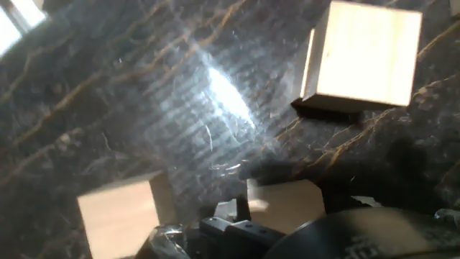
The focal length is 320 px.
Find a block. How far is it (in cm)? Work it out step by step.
Pixel: (128, 206)
Edge pixels: (84, 229), (174, 206)
Size in pixels = sqrt((174 - 84)^2 + (229 - 206)^2) = 93 px
Real size ≈ 6.1 cm
Depth = focal length * real size / size in pixels = 320 * 6.1 / 93 = 21.0 cm
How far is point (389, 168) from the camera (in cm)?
25.3
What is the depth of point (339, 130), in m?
0.254
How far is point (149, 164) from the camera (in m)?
0.252
